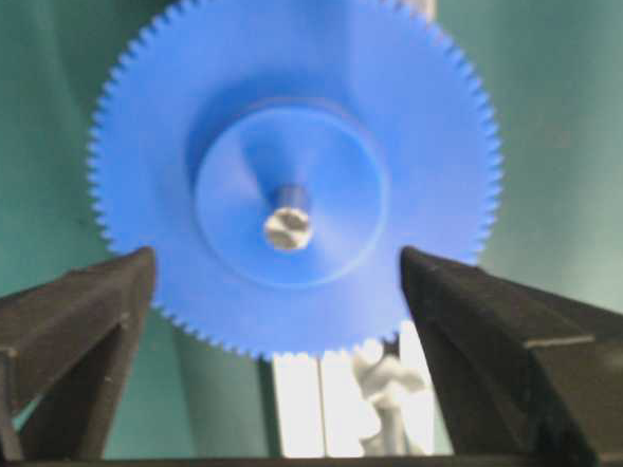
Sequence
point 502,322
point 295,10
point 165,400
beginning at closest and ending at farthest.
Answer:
point 502,322, point 295,10, point 165,400

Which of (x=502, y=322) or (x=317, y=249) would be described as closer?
(x=502, y=322)

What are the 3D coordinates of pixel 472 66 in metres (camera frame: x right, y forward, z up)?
(0.055, 0.230, 0.057)

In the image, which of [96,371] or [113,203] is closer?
[96,371]

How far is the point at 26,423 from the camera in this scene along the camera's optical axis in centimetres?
12.5

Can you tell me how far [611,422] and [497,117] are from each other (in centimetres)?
16.4

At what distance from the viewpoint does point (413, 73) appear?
17.8cm

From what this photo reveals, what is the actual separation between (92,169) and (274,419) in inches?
5.97

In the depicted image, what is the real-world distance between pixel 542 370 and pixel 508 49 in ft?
0.52

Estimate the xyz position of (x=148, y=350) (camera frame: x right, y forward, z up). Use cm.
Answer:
(-6.9, 28.3, -4.9)

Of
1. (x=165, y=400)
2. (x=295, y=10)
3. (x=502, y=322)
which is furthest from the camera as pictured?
(x=165, y=400)

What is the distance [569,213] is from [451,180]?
0.273ft

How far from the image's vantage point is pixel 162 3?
22.5 cm

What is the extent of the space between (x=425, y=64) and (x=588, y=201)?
0.351ft

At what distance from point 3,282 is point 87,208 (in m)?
0.05

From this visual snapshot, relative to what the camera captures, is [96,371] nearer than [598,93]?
Yes

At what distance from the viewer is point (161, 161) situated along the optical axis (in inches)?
7.41

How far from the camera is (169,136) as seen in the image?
0.608ft

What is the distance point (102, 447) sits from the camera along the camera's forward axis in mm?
130

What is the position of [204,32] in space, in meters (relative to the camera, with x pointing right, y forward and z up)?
(-0.028, 0.174, 0.053)

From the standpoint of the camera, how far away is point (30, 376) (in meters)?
0.10

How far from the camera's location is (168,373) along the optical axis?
0.29m

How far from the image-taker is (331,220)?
190mm
